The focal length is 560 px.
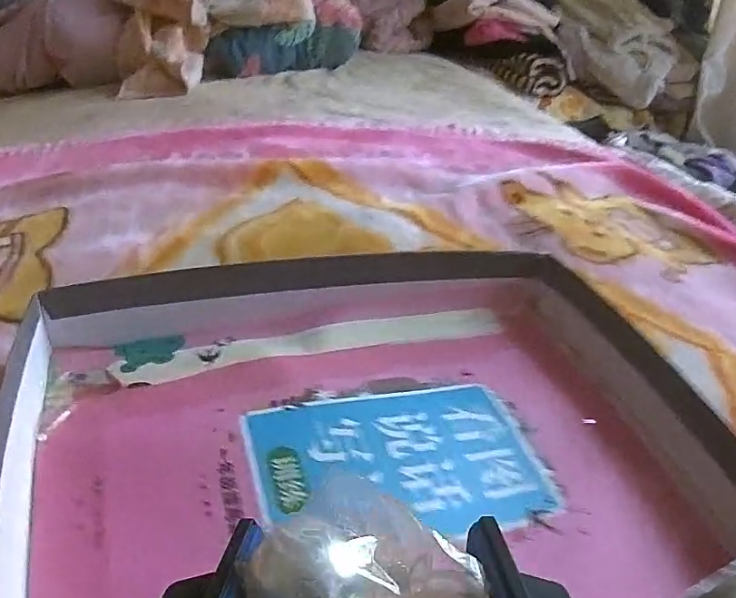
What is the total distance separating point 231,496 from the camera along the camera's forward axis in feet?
0.655

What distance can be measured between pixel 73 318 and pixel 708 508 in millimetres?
325

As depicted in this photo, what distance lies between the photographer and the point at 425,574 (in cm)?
9.1

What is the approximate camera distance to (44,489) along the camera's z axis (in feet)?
0.622

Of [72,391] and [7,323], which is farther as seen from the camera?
[7,323]

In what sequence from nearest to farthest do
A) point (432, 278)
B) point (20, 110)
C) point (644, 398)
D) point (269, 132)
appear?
point (644, 398) < point (432, 278) < point (269, 132) < point (20, 110)

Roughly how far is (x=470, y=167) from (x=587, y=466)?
41.3 cm

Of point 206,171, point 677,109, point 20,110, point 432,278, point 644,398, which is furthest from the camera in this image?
point 677,109

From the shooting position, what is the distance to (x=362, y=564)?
0.090m

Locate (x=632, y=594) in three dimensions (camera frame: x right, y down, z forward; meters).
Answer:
(0.104, 0.110, 0.176)

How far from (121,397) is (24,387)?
0.048 meters

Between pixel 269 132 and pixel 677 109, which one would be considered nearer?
pixel 269 132

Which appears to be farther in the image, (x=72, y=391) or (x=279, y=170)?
(x=279, y=170)

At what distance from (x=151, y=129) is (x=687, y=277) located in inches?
25.52

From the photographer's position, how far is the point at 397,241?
1.334 feet

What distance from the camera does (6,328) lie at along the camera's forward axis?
0.276 metres

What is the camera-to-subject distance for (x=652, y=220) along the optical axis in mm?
547

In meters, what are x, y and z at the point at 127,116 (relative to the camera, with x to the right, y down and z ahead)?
(-0.346, -0.281, 0.741)

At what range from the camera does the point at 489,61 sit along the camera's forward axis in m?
1.485

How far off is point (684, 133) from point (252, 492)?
5.985 ft

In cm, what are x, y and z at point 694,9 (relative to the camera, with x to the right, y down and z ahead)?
(117.8, -113.3, 160.9)

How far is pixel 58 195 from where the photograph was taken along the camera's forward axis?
42.4cm

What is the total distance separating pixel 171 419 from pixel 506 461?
5.88 inches
